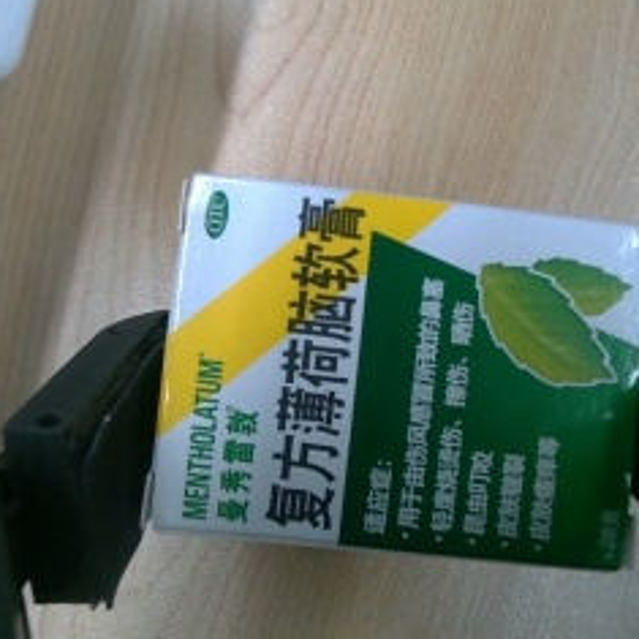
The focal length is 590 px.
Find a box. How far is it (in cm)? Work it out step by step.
Position in the image: (401, 382)
Opposite edges: (167, 349), (637, 400)
Size in pixels = √((637 - 167)² + (400 - 349)²) = 473 px
Physical size ≈ 5.6 cm
Distance = focal length · physical size / size in pixels = 590 · 5.6 / 473 = 7.0 cm
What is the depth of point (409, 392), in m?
0.075
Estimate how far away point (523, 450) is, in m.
0.075
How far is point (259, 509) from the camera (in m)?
0.074
